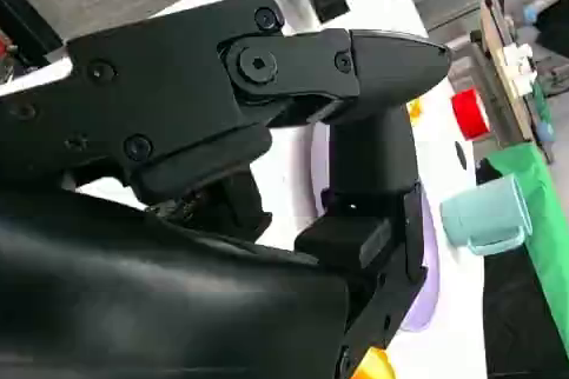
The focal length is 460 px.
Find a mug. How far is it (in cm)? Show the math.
Position in the image: (485, 218)
Opposite edges: (474, 186), (497, 253)
Apparent size = sqrt((497 - 474)^2 + (253 - 186)^2) = 71 px
Real size ≈ 9.0 cm
Distance = focal length * real size / apparent size = 460 * 9.0 / 71 = 58.3 cm
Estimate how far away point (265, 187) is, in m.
0.270
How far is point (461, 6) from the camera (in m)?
2.187
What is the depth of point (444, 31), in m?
2.135
